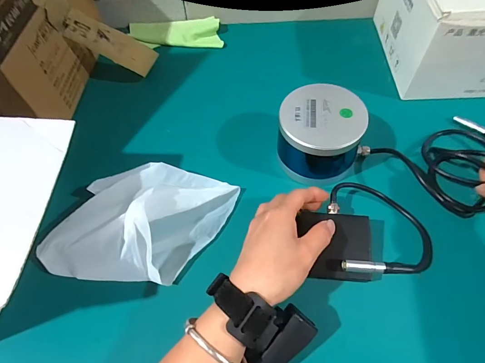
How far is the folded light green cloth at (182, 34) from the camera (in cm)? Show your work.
Edge pixels: (128, 33), (217, 33)
True span: about 15.9 cm
Span in the image = 217 - 128 = 89 px
Focal length: about 320 px
Distance from the camera = focal length * true span / span in the image = 320 * 15.9 / 89 = 57.2 cm
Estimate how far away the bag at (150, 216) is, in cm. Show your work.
Edge pixels: (36, 256), (239, 187)
True span: about 24.1 cm
Span in the image = sqrt((239 - 36)^2 + (256 - 187)^2) = 214 px
Distance from the camera = focal length * true span / span in the image = 320 * 24.1 / 214 = 36.0 cm
